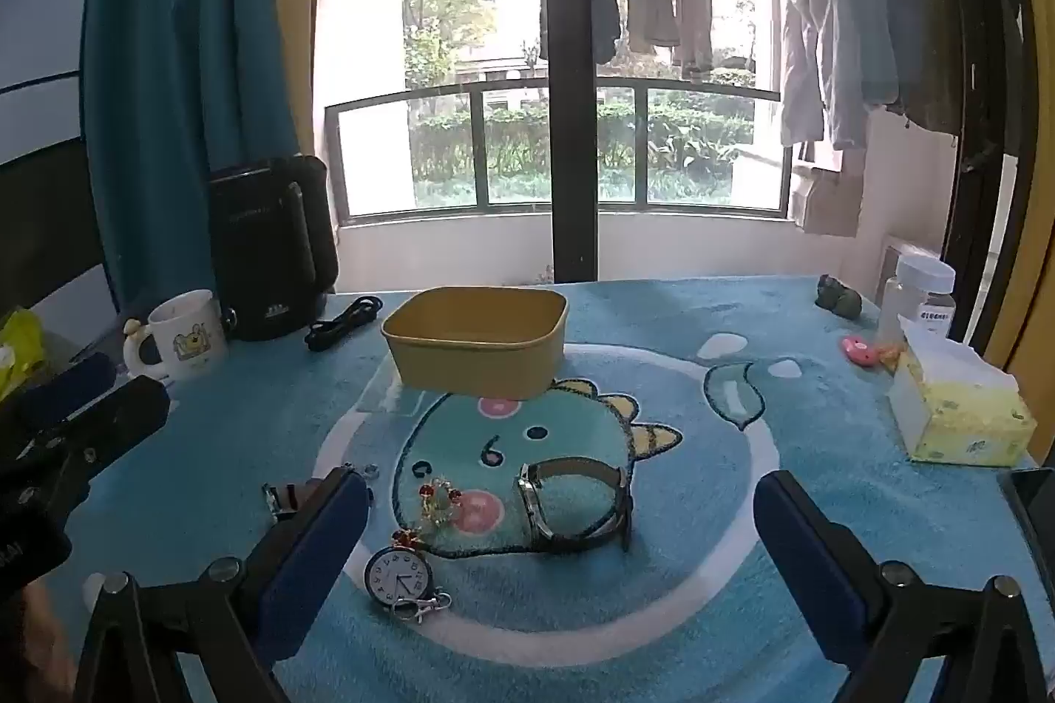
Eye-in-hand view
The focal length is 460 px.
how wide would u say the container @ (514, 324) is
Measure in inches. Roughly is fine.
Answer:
6 inches
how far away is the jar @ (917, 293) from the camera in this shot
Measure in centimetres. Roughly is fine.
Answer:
32 centimetres
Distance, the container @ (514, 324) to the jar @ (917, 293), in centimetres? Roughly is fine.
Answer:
40 centimetres
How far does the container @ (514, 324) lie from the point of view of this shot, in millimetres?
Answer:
455 millimetres
